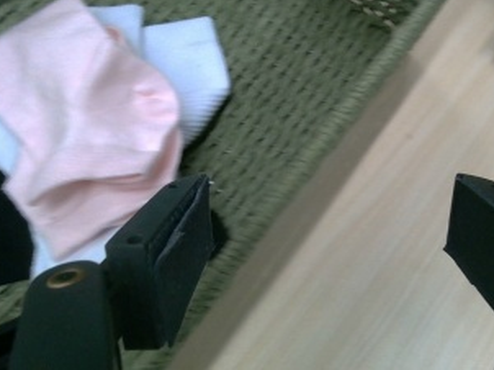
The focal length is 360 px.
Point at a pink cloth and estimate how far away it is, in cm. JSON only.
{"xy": [85, 103], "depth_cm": 18.7}
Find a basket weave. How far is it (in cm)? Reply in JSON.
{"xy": [318, 33], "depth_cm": 28.1}
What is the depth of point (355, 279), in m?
0.250
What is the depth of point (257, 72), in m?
0.266
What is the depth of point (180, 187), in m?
0.090
